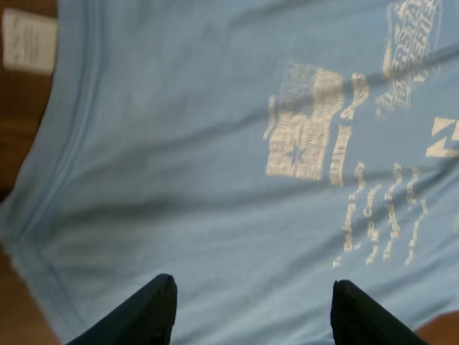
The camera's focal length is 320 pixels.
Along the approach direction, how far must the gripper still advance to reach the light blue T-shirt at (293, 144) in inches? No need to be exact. ~6 inches.
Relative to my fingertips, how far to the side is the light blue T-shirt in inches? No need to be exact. 1 inch right.
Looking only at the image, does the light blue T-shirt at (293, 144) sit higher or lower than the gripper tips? The light blue T-shirt at (293, 144) is higher in the image.
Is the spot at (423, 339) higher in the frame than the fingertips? No.
